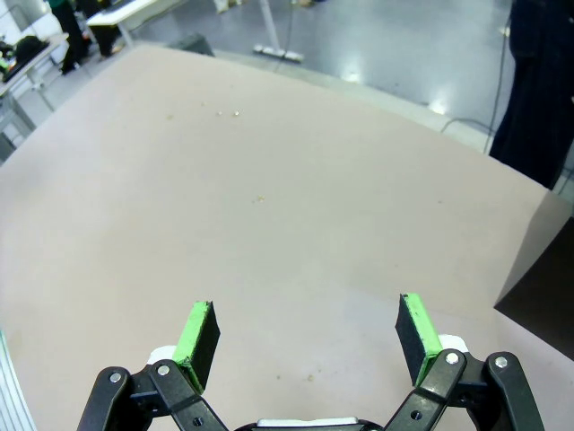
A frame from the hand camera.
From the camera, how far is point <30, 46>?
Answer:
Estimated at 1273 mm.
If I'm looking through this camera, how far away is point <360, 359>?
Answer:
It's about 246 mm away.
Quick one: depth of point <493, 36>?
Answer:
The camera is 1970 mm from point <493, 36>.
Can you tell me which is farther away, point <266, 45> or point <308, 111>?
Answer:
Point <266, 45> sits farther back.
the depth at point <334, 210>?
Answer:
About 330 mm.
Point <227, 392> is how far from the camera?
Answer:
That's 251 mm.
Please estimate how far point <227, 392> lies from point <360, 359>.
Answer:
About 116 mm, straight-line.
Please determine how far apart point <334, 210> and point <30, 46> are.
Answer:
About 2092 mm, straight-line.
